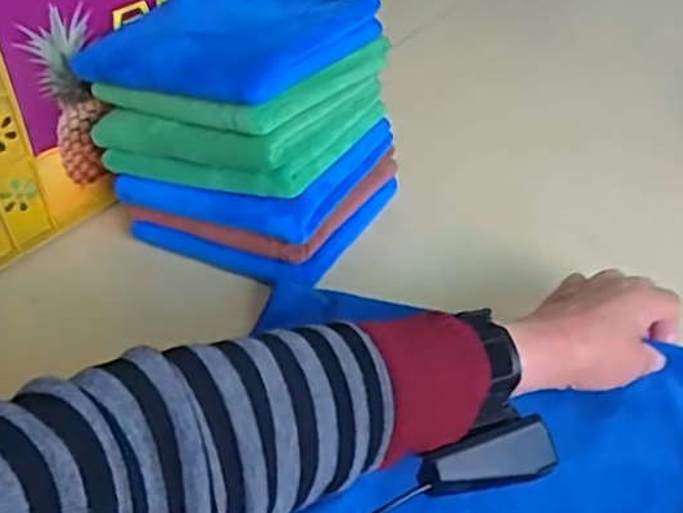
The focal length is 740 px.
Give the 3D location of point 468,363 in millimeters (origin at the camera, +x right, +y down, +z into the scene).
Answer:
(66, 55, 379)

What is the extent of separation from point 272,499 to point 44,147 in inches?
16.56

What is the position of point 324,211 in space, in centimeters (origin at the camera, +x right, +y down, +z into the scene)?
(-1.2, -3.4, 56.3)

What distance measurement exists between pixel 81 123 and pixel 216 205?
0.164 m

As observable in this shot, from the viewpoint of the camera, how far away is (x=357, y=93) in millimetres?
591

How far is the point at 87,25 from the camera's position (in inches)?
23.89

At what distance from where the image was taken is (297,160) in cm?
53.4

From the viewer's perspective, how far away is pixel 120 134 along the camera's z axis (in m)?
0.590

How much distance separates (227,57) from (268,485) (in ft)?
0.963

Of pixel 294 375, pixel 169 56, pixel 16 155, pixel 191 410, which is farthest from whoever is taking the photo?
pixel 16 155

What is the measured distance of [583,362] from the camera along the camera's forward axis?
16.24 inches

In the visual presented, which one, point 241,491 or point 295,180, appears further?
point 295,180

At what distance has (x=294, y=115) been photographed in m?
0.525

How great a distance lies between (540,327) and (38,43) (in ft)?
1.408

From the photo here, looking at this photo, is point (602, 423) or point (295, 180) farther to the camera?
point (295, 180)

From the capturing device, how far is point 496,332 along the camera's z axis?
0.398 meters

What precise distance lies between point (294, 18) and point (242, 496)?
36.2 centimetres

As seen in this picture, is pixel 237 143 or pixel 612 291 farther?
pixel 237 143

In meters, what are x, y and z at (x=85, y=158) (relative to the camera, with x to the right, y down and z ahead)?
(-0.224, -0.086, 0.663)

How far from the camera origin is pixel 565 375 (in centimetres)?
41.1

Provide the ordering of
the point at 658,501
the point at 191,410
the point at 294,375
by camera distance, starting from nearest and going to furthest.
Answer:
the point at 191,410, the point at 294,375, the point at 658,501

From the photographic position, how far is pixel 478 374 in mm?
379

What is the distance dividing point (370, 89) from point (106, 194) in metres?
0.269
